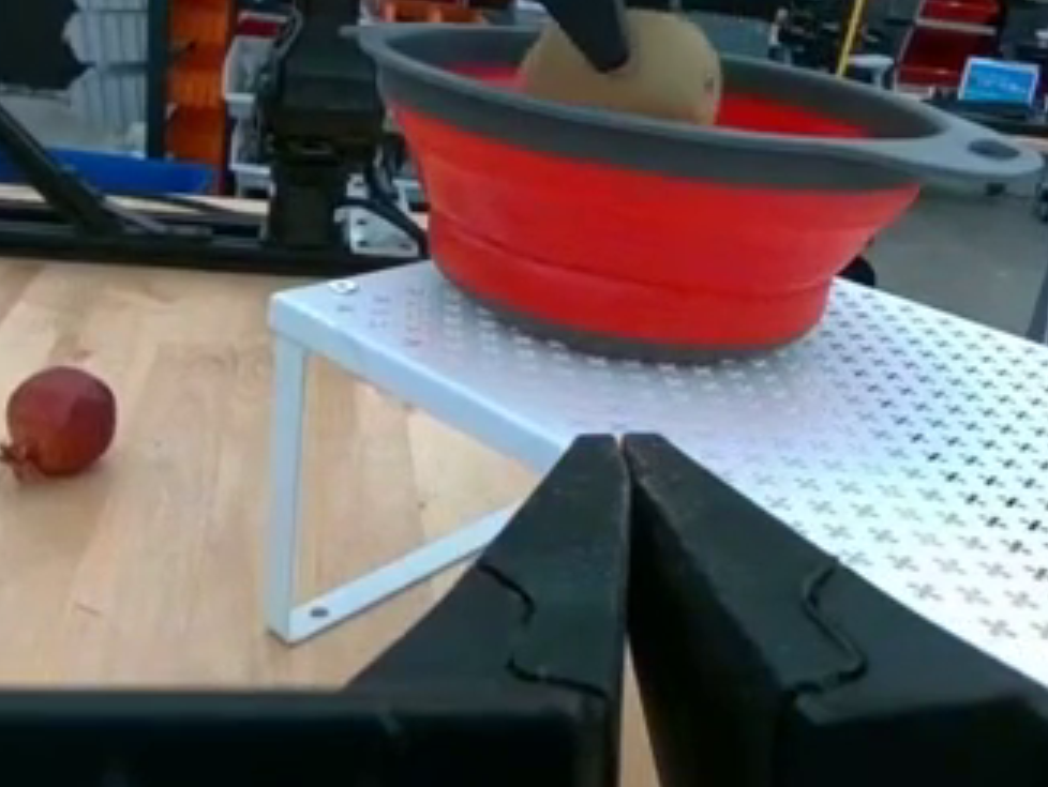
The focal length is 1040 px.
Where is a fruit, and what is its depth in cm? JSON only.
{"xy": [62, 403], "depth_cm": 46.0}
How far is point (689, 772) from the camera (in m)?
0.08
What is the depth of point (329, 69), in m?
0.70
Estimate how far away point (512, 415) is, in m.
0.28
